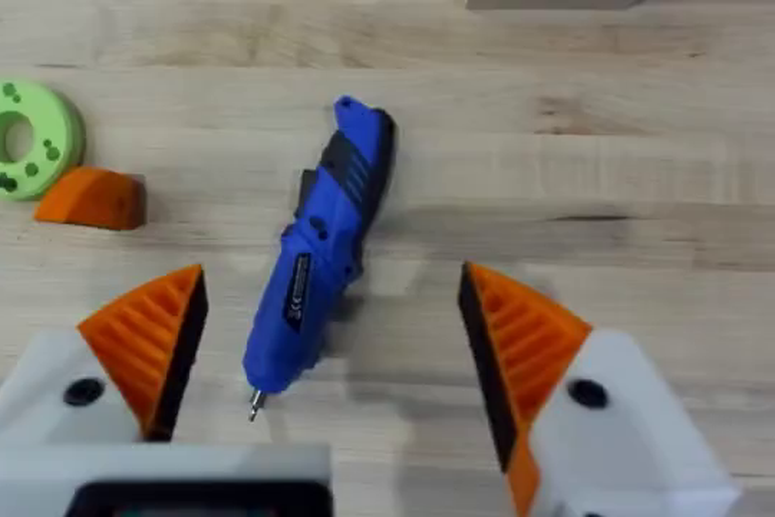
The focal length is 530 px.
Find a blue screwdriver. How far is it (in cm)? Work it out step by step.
Location: (342, 188)
Edges: (276, 392), (369, 108)
Size in pixels = sqrt((369 - 276)^2 + (392 - 108)^2) = 299 px
True size ≈ 19.5 cm
Distance = focal length * true size / size in pixels = 530 * 19.5 / 299 = 34.6 cm
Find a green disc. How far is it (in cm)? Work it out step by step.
Location: (10, 102)
Edges: (19, 81), (19, 198)
Size in pixels = 198 - 81 = 117 px
True size ≈ 8.4 cm
Distance = focal length * true size / size in pixels = 530 * 8.4 / 117 = 38.1 cm
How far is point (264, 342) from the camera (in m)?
0.336
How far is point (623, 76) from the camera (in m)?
0.363
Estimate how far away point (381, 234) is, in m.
0.374
